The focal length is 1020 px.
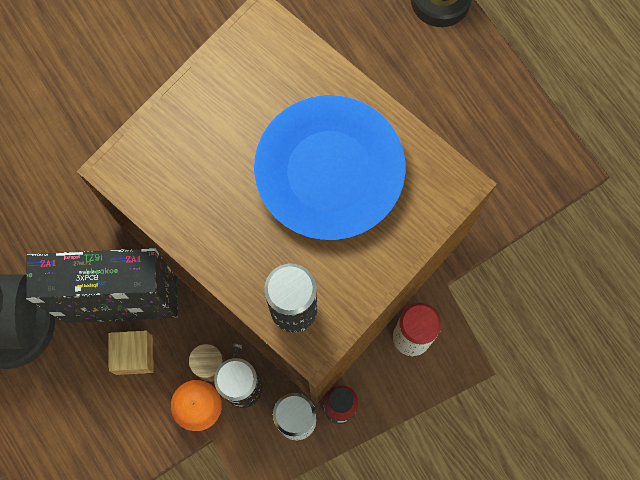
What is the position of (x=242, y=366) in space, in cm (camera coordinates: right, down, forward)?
(-9.7, 15.8, 126.5)

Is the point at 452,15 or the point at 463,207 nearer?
the point at 463,207

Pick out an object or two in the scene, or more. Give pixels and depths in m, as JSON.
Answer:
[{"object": "block", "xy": [130, 352], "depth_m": 1.353}, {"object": "plate", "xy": [329, 167], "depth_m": 1.194}]

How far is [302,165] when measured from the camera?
1194mm

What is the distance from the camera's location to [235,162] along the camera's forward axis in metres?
1.200

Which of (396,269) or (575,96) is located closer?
(396,269)

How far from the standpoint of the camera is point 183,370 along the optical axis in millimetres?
1398

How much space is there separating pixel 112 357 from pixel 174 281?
133 millimetres

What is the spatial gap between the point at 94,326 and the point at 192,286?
14.7 centimetres

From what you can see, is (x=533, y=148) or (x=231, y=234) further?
(x=533, y=148)

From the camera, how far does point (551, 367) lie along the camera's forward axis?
226.2 centimetres

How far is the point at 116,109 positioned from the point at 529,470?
125.4 centimetres

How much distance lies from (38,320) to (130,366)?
0.481 ft

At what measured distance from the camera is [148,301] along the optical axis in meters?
1.282

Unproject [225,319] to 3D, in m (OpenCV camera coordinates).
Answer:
(-0.131, 0.110, 1.405)

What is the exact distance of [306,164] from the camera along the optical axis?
1.195 metres

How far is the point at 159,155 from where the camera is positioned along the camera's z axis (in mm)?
1202

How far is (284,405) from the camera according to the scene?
125.4 centimetres
